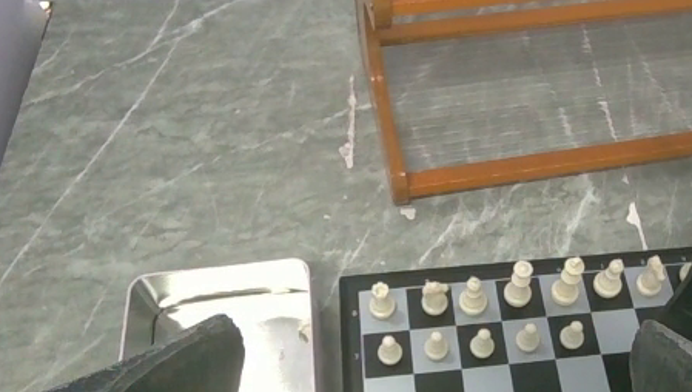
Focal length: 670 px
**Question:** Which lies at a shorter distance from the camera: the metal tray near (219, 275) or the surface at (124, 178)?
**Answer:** the metal tray near (219, 275)

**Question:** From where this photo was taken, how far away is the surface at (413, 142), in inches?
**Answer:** 22.1 inches

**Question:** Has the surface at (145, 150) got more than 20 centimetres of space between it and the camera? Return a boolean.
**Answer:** true

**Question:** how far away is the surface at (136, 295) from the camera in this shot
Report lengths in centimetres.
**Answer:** 45.9 centimetres

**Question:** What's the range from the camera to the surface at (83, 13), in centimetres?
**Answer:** 69.1 centimetres

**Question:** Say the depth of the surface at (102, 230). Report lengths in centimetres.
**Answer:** 53.9 centimetres

